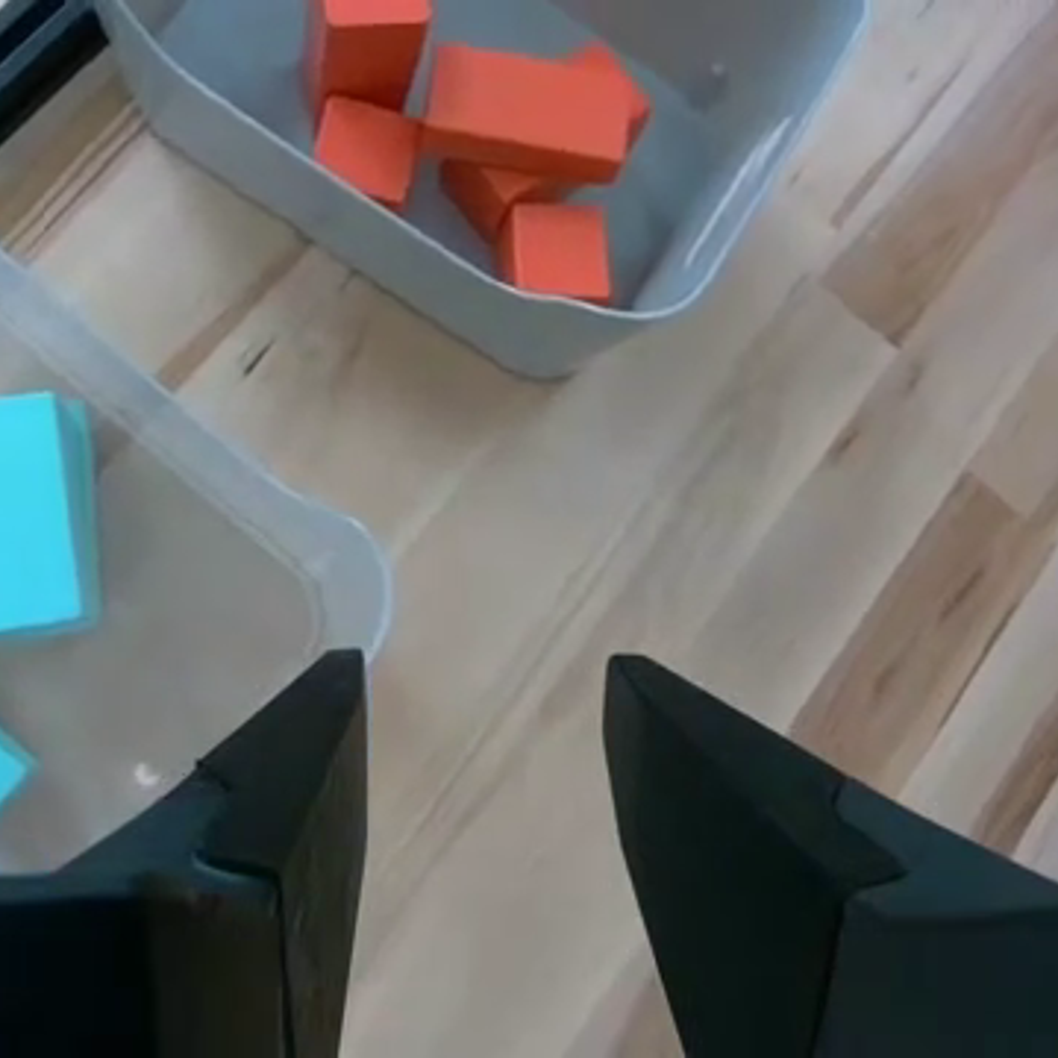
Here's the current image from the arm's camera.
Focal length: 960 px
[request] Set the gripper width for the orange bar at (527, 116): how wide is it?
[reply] 3.2 centimeters
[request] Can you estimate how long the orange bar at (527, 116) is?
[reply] 5.8 centimeters
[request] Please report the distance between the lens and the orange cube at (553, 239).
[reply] 29.1 centimeters
